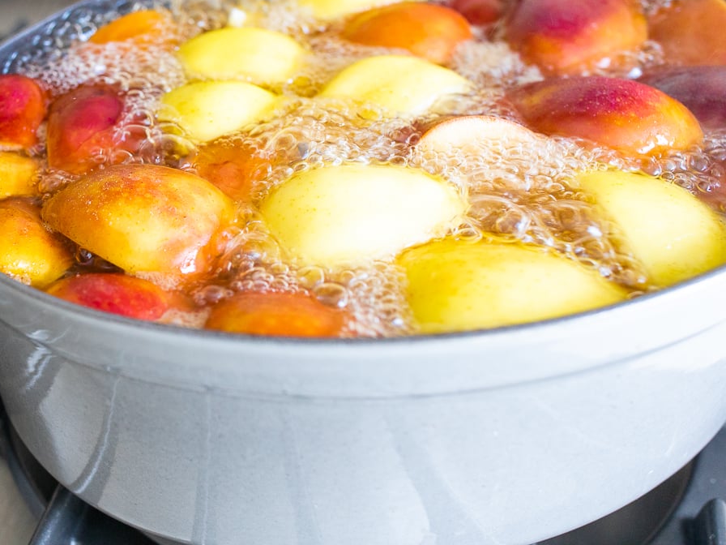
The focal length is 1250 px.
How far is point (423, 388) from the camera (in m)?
0.350
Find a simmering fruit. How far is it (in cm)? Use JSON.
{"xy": [608, 113], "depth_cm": 46.7}
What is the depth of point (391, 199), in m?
0.434
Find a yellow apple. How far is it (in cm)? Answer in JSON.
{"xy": [496, 285], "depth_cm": 39.6}
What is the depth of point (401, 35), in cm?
53.8
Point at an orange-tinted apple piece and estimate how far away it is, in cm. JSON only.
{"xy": [144, 218], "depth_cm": 42.5}
